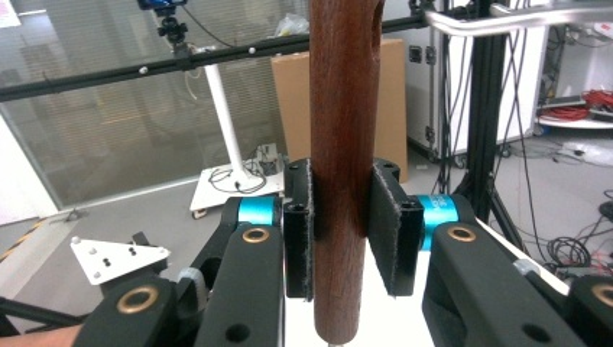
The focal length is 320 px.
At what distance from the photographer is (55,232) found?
7.298 ft

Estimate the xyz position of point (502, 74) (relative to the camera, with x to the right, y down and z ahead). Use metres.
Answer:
(0.741, -0.373, 1.181)

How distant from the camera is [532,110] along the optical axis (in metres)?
2.159

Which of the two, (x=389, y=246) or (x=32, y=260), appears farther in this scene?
(x=32, y=260)

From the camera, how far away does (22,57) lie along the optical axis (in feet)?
6.833

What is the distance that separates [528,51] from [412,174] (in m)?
1.066

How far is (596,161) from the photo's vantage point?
2009mm

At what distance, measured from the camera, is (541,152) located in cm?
221.7

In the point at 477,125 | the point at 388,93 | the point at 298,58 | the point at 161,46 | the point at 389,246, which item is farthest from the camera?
the point at 161,46

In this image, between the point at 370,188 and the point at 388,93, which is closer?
the point at 370,188

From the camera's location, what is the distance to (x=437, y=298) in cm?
7.0

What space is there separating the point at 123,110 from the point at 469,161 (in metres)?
2.323

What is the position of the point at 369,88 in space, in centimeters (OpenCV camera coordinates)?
(1.7, -2.2, 8.4)

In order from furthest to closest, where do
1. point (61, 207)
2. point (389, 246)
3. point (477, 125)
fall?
point (61, 207)
point (477, 125)
point (389, 246)

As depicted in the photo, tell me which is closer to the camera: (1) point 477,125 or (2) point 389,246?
(2) point 389,246

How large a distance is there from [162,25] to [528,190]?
2.022m

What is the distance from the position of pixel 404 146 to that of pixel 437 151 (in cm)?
28.9

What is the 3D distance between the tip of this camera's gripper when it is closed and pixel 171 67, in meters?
1.025

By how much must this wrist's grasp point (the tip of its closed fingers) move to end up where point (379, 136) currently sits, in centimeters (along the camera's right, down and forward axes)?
(44.7, -23.4, 185.6)

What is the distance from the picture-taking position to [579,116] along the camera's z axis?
2.319 m

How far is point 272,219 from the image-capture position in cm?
8.4

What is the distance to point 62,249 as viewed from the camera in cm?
200.4

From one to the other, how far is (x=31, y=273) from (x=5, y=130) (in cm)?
108.5

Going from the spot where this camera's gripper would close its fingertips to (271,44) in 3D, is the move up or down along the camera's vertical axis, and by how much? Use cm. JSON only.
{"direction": "up", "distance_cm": 42.3}

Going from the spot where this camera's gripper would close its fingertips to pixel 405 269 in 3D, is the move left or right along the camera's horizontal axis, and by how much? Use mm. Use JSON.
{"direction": "right", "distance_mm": 17}

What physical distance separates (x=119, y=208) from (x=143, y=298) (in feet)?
9.032

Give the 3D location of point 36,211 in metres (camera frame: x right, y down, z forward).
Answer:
(-2.112, 0.305, 2.441)
